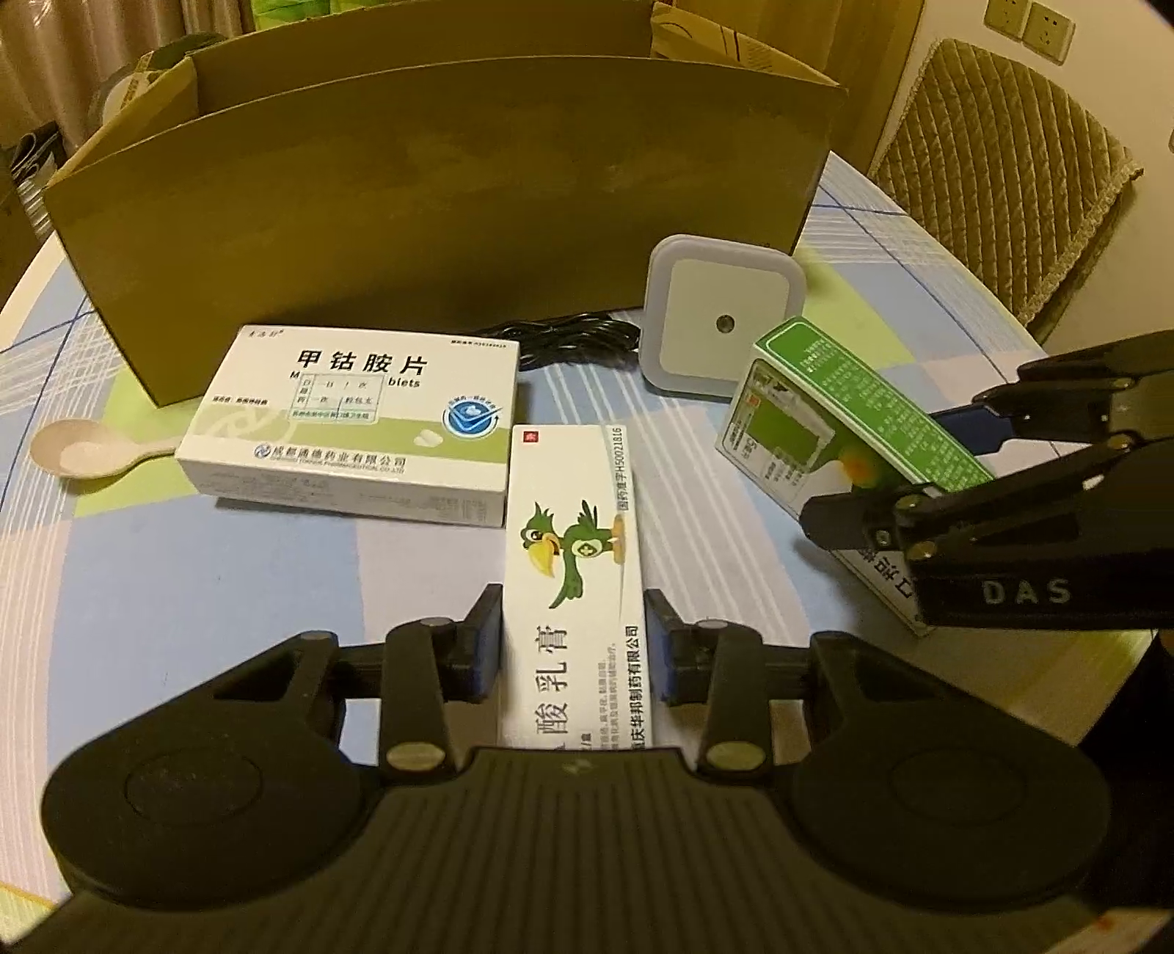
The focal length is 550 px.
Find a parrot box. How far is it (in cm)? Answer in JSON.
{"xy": [572, 604], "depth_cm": 14.2}
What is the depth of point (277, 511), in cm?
18.2
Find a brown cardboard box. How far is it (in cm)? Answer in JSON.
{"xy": [425, 164], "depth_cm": 16.4}
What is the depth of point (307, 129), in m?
0.138
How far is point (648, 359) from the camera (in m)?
0.217
